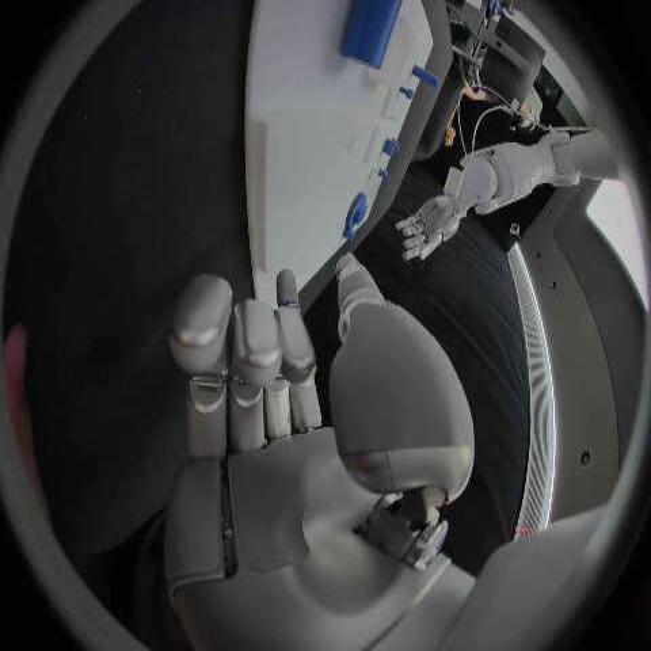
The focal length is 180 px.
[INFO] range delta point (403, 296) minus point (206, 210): 35.3 inches
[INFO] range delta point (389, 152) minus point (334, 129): 4.1 inches
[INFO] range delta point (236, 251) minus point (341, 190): -3.1 inches
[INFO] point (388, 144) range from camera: 9.1 inches
